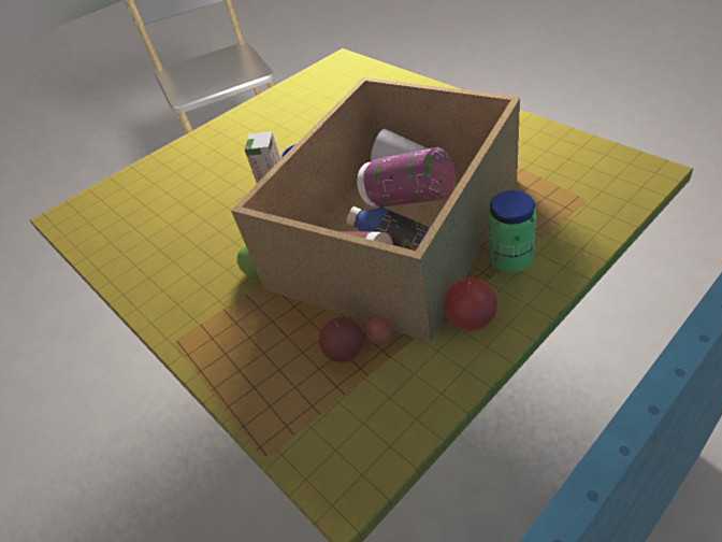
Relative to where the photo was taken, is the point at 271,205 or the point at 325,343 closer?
the point at 325,343

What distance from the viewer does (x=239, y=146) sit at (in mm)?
1276

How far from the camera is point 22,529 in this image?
65.25 inches

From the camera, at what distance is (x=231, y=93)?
2.340 meters

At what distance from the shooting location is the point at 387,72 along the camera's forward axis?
1413 mm

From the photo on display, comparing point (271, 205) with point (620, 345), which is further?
point (620, 345)

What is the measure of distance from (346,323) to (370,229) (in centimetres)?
17.0

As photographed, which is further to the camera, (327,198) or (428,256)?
(327,198)

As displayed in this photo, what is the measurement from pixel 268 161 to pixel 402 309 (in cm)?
32.5

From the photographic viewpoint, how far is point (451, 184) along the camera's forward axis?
0.842 metres

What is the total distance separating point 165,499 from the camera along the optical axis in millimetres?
1641

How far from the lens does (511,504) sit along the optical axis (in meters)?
1.452

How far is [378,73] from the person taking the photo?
1416 mm

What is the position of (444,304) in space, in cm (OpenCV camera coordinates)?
(12.3, 5.0, 83.1)

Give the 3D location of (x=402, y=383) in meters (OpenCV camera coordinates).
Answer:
(0.057, 0.154, 0.778)

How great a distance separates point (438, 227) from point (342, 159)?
1.202 feet

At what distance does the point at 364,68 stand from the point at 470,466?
1096mm
